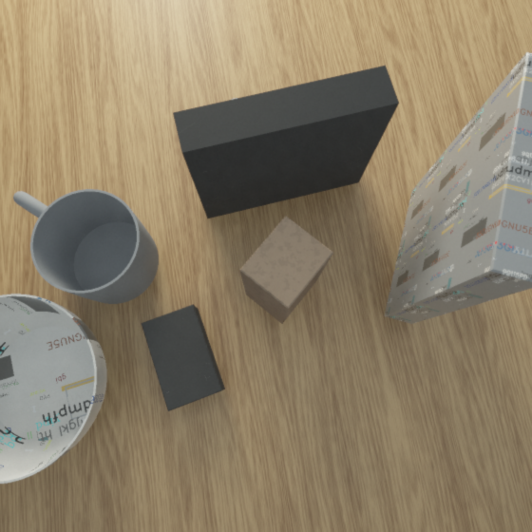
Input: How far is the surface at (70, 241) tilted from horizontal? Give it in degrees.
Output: 88 deg
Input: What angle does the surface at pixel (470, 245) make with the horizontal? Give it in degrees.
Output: 90 deg
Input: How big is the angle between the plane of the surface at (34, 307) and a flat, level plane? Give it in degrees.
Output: 76 deg
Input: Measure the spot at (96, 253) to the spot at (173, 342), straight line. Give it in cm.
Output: 10.1 cm
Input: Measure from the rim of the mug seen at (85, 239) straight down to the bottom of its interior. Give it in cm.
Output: 5.8 cm
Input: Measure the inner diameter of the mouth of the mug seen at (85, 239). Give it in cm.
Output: 6.7 cm
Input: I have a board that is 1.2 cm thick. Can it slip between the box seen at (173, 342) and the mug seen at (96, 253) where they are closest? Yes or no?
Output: yes
